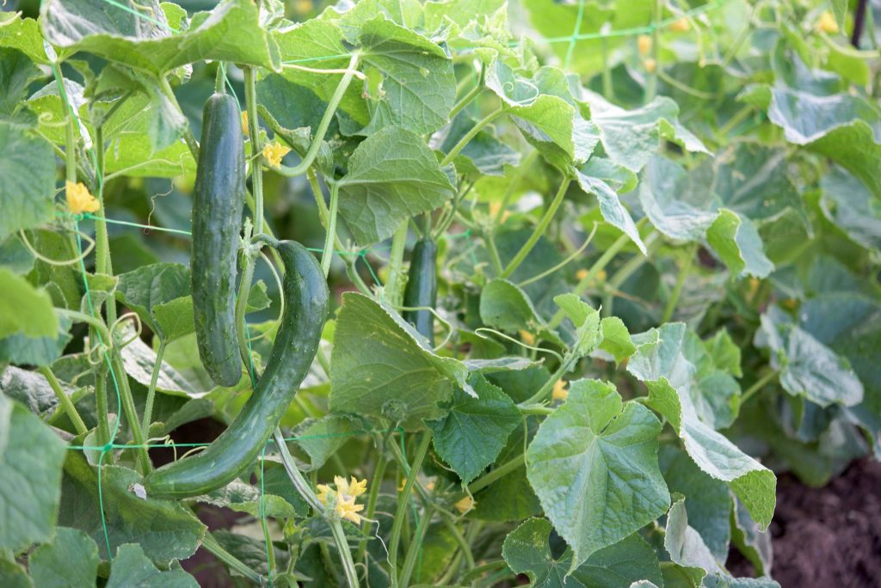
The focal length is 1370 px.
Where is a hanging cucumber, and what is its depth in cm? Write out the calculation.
Position in the image: (217, 236)
Edges: (217, 382), (219, 94)
Size in pixels = √((219 - 217)² + (382 - 94)²) = 288 px
Real size ≈ 20.6 cm
Depth = focal length × real size / size in pixels = 1370 × 20.6 / 288 = 98.0 cm
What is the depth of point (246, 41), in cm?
95.7
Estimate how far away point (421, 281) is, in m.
1.201
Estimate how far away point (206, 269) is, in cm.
97.6
